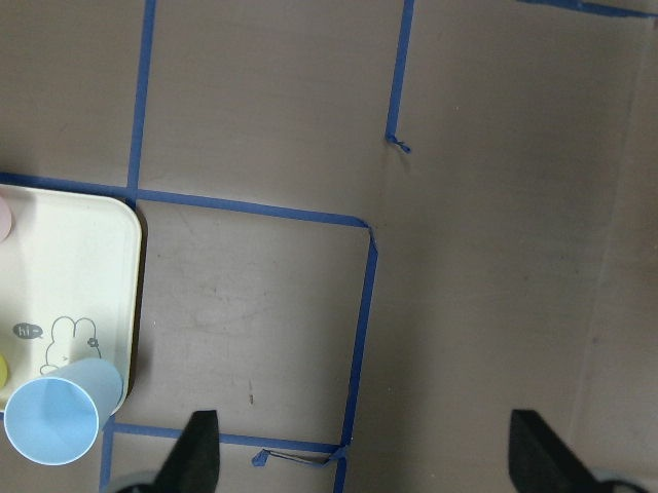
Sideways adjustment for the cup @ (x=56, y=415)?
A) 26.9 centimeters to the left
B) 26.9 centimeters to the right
A

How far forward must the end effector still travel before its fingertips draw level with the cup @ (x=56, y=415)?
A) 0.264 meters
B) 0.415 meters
A

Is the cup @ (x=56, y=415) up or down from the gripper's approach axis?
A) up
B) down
B

